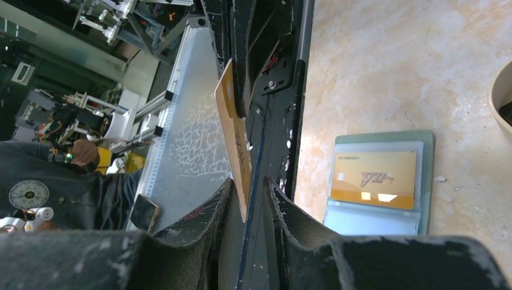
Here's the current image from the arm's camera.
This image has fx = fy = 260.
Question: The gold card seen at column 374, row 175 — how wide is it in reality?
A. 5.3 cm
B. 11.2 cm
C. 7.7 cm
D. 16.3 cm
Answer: A.

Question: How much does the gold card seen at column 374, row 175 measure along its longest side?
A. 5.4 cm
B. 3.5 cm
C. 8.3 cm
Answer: C.

